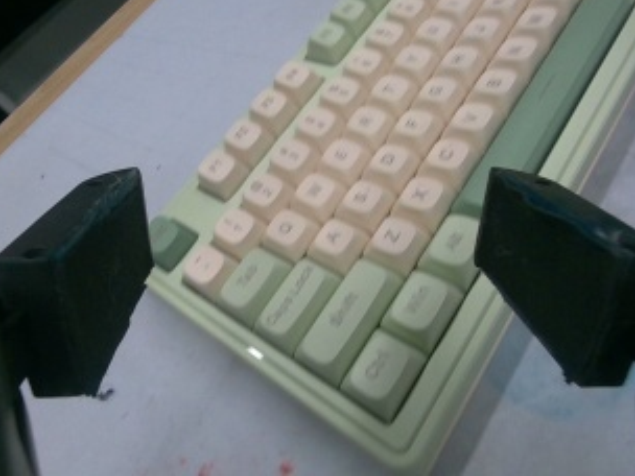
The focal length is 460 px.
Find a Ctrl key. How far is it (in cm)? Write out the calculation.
Location: (383, 372)
Edges: (364, 406), (404, 342)
Apparent size = √((404 − 364)² + (406 − 342)²) = 75 px
Real size ≈ 2.2 cm
Depth = focal length × real size ÷ apparent size = 460 × 2.2 ÷ 75 = 13.5 cm
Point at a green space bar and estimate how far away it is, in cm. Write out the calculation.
Location: (523, 145)
Edges: (524, 89), (567, 116)
Apparent size = √((567 − 524)² + (116 − 89)²) = 51 px
Real size ≈ 1.8 cm
Depth = focal length × real size ÷ apparent size = 460 × 1.8 ÷ 51 = 16.2 cm
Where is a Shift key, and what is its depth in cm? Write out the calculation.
Location: (331, 345)
Edges: (315, 370), (382, 267)
Apparent size = √((382 − 315)² + (370 − 267)²) = 123 px
Real size ≈ 3.9 cm
Depth = focal length × real size ÷ apparent size = 460 × 3.9 ÷ 123 = 14.6 cm
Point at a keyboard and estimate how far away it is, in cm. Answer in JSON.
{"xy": [460, 74], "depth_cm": 18.3}
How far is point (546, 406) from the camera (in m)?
0.137
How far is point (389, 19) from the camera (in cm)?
21.4
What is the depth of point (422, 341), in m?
0.136
